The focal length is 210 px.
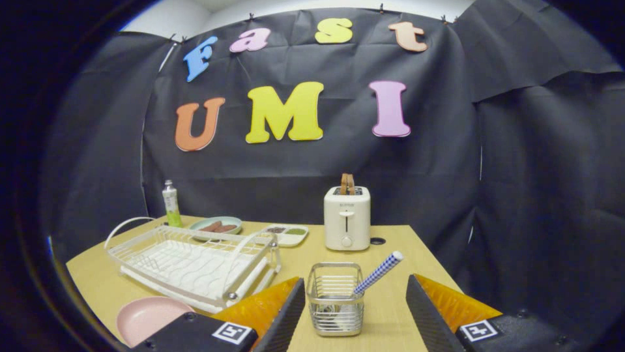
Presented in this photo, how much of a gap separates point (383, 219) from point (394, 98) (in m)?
0.597

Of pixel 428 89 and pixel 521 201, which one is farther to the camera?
pixel 428 89

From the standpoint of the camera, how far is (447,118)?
74.1 cm

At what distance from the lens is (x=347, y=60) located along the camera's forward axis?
0.826 m

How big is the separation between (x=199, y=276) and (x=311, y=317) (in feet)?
0.926

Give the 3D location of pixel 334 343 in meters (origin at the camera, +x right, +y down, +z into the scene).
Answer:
(0.013, 0.245, 0.186)

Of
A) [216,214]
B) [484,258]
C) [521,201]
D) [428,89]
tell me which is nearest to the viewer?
[521,201]

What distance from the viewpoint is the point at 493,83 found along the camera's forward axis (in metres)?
0.521

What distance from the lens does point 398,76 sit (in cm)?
78.1

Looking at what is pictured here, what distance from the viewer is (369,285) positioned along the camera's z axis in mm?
208

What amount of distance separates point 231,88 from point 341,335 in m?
1.092

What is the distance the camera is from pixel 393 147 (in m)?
0.803

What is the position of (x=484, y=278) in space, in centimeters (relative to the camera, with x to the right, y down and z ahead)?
(69.7, 47.9, 54.6)

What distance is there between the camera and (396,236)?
625mm

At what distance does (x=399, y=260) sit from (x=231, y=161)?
33.52 inches

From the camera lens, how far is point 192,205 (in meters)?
0.911

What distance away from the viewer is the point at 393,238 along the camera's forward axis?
611mm

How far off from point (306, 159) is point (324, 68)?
49.2 cm

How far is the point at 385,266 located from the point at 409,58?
1014 millimetres

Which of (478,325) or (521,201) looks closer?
(478,325)

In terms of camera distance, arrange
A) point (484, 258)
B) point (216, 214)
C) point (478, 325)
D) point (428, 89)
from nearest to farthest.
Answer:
point (478, 325)
point (484, 258)
point (428, 89)
point (216, 214)

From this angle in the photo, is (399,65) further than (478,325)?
Yes

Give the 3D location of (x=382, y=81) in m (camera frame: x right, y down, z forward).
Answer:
(0.278, -0.483, 0.795)
